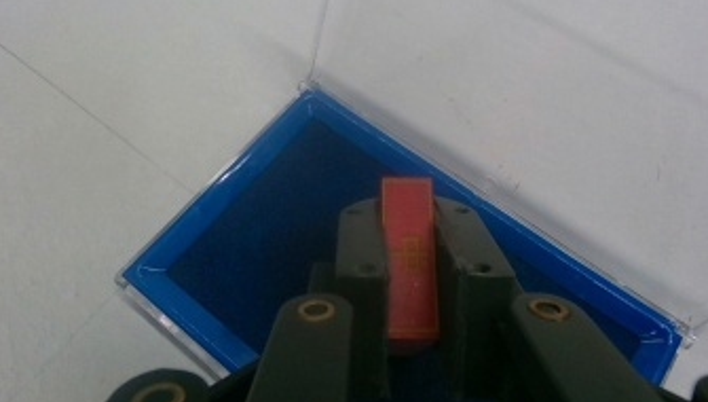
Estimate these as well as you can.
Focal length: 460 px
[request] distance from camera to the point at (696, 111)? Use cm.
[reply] 17.1
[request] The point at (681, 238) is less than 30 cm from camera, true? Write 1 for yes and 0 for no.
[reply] 1
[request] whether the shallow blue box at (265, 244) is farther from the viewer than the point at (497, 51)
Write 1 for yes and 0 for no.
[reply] 0
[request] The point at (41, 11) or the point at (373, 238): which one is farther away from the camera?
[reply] point at (41, 11)
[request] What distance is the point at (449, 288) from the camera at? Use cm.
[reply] 8.1
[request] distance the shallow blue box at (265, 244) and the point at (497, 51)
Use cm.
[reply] 12.0
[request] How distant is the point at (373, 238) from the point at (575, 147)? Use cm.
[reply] 11.0
